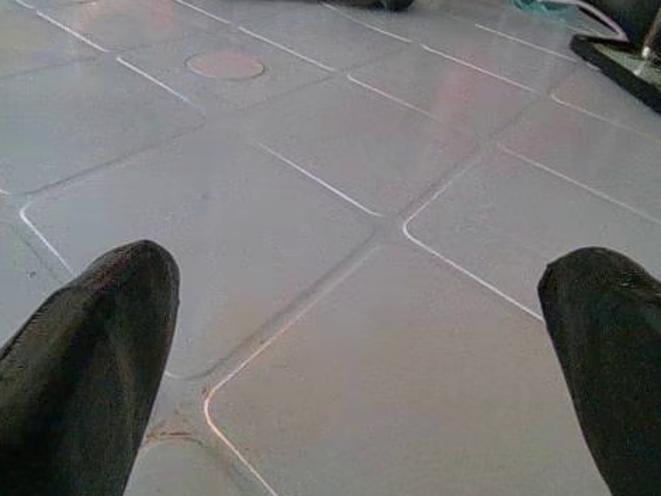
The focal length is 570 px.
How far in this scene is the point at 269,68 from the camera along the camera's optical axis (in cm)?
33.6

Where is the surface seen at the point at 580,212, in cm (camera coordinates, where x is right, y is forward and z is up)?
(10.6, 24.4, 1.5)

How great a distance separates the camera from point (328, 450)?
0.438ft

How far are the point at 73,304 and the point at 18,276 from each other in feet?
0.380

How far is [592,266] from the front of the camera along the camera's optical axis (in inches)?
3.56

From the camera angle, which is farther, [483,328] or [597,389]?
[483,328]

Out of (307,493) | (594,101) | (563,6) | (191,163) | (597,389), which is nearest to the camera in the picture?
(597,389)

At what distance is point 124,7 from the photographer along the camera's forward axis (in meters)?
0.407

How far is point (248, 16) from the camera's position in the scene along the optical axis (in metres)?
0.418

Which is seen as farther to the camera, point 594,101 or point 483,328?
point 594,101

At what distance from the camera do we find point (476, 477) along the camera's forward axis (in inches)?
5.14

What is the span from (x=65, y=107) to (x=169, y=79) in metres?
0.062

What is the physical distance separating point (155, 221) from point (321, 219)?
0.197ft

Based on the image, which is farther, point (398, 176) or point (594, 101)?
point (594, 101)

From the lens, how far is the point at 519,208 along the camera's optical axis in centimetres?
24.0

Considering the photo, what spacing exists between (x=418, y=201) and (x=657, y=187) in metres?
0.130

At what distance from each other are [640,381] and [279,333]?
104mm

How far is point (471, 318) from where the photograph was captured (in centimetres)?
17.9

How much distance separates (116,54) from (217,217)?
0.591 ft

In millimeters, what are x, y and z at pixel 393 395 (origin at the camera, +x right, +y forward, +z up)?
(16, 149, -38)

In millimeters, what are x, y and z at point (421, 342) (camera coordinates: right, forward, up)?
(26, 167, -27)

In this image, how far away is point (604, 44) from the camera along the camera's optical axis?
46.6 centimetres

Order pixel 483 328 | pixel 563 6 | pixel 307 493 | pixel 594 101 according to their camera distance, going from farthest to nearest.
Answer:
pixel 563 6, pixel 594 101, pixel 483 328, pixel 307 493
